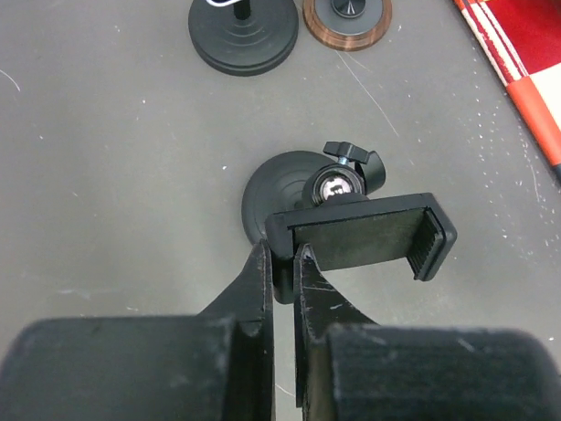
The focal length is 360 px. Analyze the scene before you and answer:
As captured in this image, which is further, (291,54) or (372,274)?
(291,54)

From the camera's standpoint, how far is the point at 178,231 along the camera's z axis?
1.108 ft

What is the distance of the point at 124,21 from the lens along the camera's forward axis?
368 mm

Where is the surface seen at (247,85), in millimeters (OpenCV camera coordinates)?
(-34, -127, 360)

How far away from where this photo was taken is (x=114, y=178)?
13.54 inches

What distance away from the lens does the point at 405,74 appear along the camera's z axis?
1.197ft

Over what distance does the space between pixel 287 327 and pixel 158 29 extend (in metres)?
0.33

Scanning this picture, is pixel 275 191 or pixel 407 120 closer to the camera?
pixel 275 191

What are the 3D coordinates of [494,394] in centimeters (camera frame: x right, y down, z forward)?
(1.8, 1.5, 3.0)

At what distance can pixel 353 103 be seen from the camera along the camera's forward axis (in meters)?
0.36

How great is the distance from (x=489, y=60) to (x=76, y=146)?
430 millimetres

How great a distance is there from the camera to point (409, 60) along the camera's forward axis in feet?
1.20

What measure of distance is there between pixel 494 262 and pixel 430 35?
243 mm

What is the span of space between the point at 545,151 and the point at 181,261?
0.37m

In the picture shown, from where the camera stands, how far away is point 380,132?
1.165ft

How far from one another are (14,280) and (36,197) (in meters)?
0.08

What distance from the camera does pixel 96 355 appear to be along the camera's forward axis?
0.107 feet

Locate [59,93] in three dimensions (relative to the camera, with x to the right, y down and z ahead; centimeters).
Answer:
(-22.1, -11.7, 35.6)

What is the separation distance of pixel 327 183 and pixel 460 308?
0.798 ft

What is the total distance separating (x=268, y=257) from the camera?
12.7 cm
